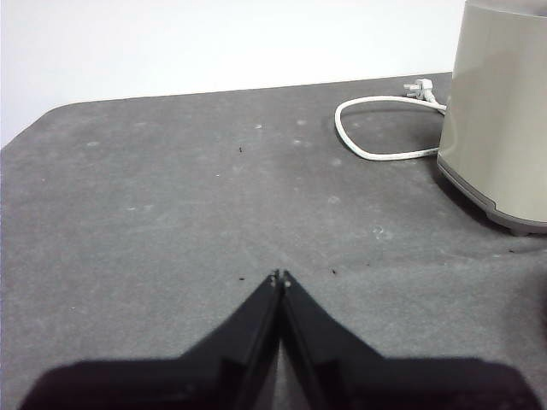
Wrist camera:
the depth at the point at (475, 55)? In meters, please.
Approximately 0.318 meters.

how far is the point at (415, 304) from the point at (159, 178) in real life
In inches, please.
Close to 12.4 inches.

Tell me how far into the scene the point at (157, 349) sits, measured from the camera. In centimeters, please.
The camera is 25.5 centimeters from the point at (157, 349).

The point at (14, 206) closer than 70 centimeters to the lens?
yes

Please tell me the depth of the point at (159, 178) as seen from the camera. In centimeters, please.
Roughly 45.5 centimeters.

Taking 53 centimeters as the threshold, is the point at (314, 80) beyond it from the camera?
yes

